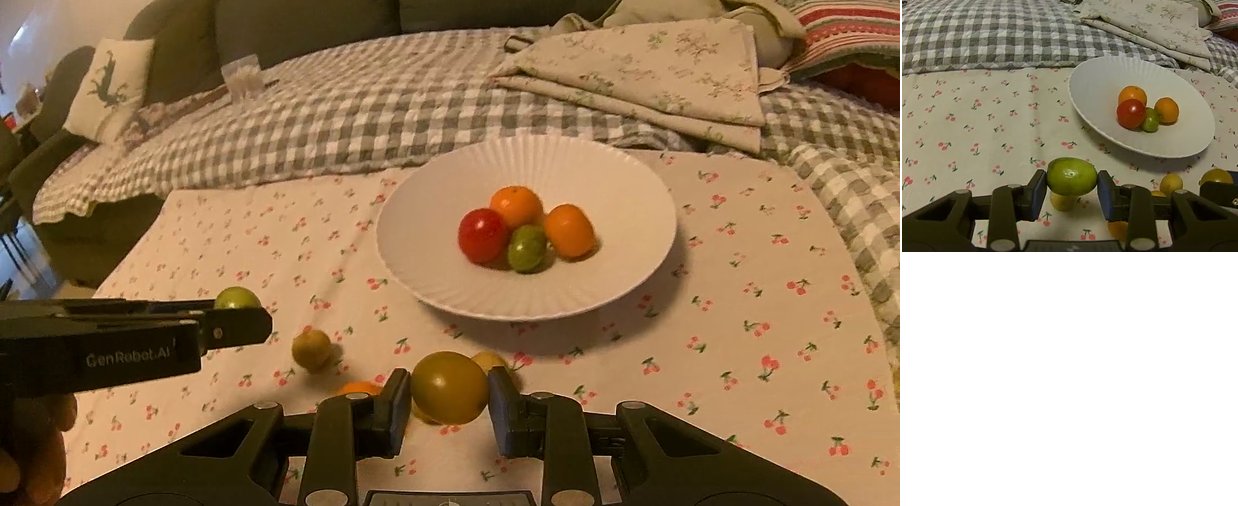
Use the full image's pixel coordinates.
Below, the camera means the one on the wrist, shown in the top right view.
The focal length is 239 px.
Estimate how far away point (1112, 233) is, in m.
0.20
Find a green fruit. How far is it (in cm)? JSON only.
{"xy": [1071, 176], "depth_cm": 14.4}
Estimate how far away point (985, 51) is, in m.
0.37
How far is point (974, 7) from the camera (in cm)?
42.2
